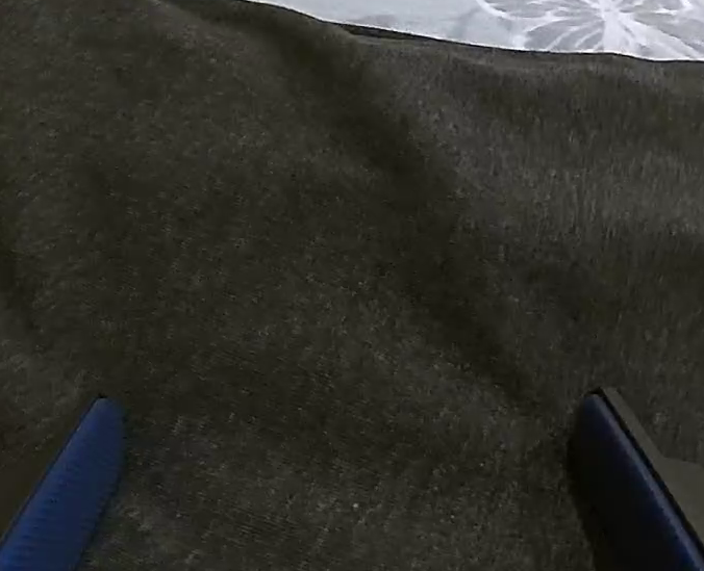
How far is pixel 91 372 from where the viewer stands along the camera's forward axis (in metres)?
0.118

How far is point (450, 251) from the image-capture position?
13.3 centimetres

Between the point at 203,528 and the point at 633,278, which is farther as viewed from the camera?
the point at 633,278

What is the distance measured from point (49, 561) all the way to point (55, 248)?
2.90 inches

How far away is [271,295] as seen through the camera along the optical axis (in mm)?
129

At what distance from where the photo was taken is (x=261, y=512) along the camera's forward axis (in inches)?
4.12

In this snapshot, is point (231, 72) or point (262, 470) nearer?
point (262, 470)

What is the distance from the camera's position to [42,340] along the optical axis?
12.1cm

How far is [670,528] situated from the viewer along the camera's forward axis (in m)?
0.076

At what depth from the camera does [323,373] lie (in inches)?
4.72

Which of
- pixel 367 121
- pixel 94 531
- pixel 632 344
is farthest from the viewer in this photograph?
pixel 367 121

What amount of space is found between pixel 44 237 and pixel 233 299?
0.047 metres

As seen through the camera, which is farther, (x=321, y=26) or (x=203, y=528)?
(x=321, y=26)

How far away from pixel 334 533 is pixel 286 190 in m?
0.075

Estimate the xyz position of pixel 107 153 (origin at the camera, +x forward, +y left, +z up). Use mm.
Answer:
(145, 59, 31)

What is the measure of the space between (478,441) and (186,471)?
52mm

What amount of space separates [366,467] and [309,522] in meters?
0.014

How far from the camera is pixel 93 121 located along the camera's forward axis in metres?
0.149

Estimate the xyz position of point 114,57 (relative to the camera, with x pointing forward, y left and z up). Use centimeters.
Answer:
(16.0, 6.6, 6.2)

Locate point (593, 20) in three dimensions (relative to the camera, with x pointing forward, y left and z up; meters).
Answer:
(0.231, -0.098, 0.106)

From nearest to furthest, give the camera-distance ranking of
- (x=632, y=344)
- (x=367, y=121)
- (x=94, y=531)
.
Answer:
(x=94, y=531), (x=632, y=344), (x=367, y=121)

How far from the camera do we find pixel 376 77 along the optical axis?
16.0cm

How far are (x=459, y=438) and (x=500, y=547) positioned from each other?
22mm
